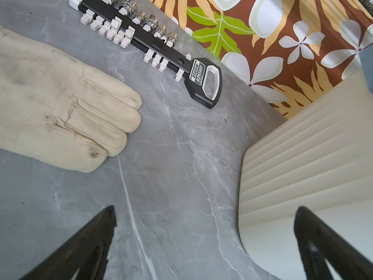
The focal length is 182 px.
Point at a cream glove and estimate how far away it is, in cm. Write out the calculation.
Location: (29, 90)
Endpoints: (5, 149), (50, 45)
Span in pixels = √((50 - 5)² + (149 - 45)²) = 113 px
Actual span ≈ 13.4 cm
Distance from the camera = focal length × actual span / span in pixels = 182 × 13.4 / 113 = 21.6 cm
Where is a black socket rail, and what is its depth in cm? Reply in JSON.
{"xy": [147, 39], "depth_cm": 36.3}
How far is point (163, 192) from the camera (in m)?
0.251
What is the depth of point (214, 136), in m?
0.355
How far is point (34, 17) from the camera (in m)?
0.274
